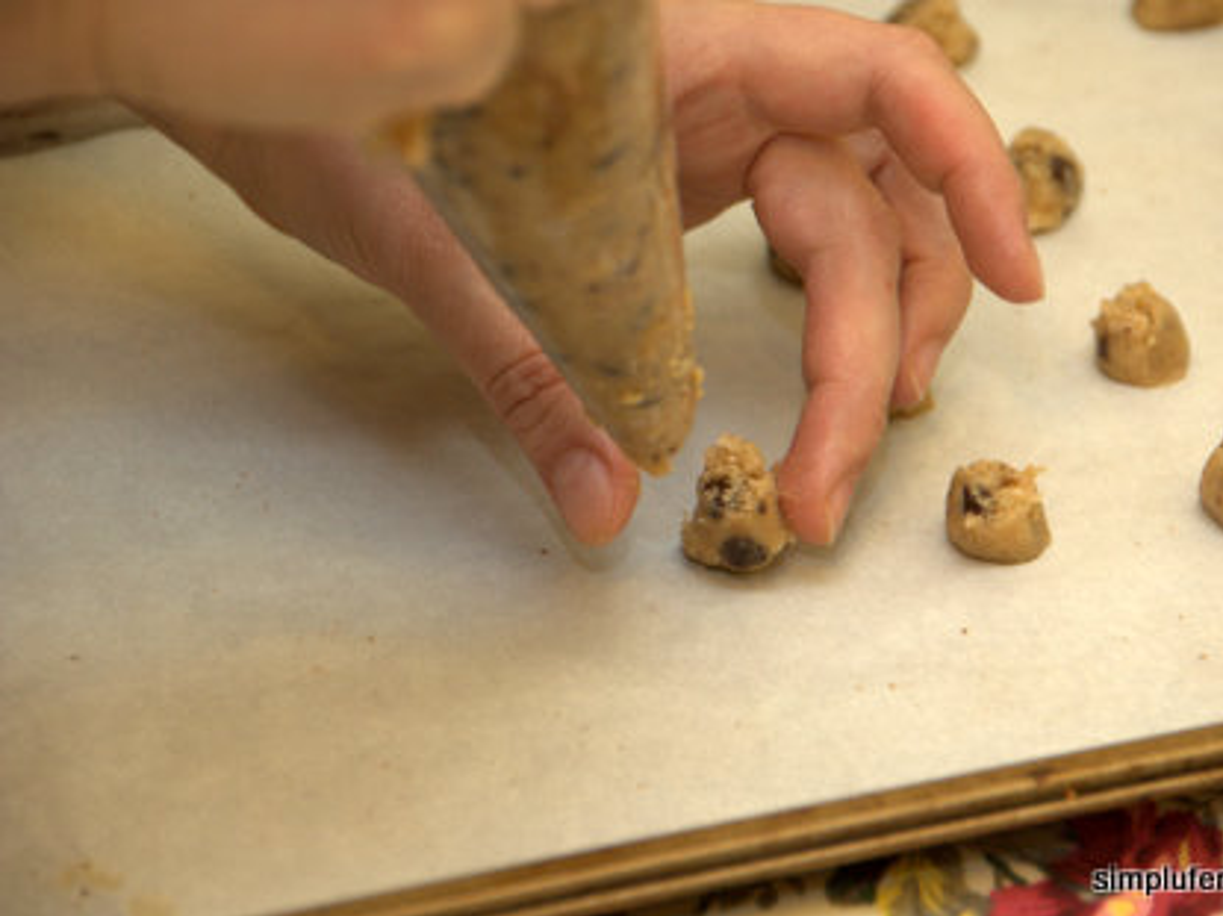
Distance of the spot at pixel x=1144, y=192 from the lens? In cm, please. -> about 55.0 cm
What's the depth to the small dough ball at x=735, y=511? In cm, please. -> about 44.6 cm
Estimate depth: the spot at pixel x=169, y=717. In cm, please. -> about 43.1 cm
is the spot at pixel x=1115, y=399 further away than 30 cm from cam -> yes
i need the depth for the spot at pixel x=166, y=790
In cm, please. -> about 41.9 cm
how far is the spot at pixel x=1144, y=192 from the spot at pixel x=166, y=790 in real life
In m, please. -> about 0.260 m
